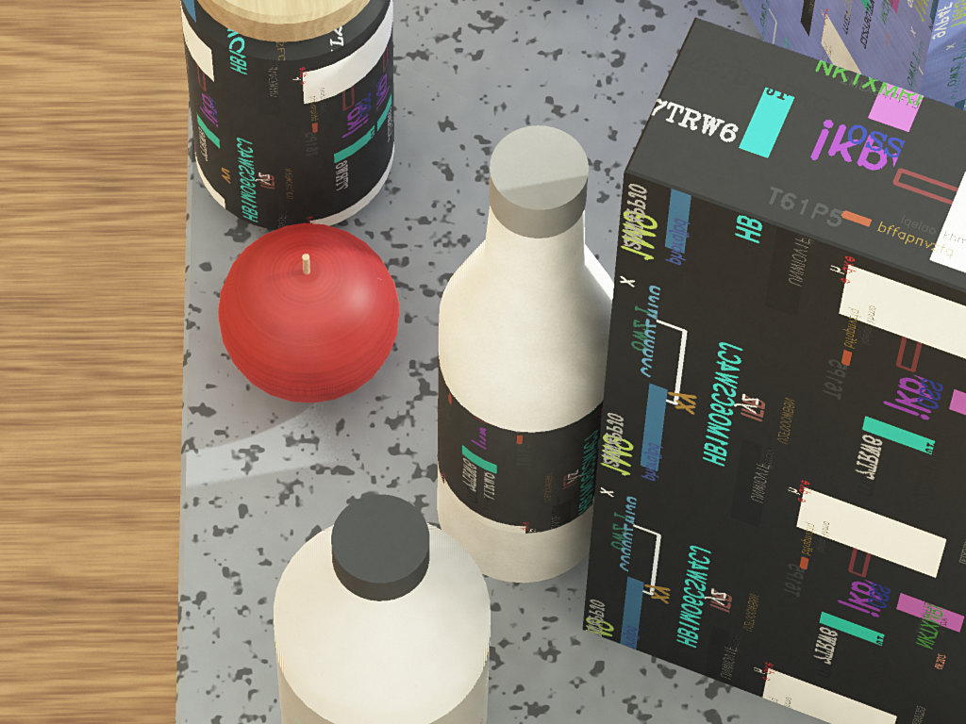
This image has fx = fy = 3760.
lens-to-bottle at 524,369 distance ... 1.2 m
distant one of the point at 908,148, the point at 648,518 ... The point at 648,518
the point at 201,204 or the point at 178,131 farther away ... The point at 178,131
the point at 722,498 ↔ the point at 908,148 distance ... 0.2 m
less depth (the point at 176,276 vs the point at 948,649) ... The point at 948,649
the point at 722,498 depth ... 1.2 m
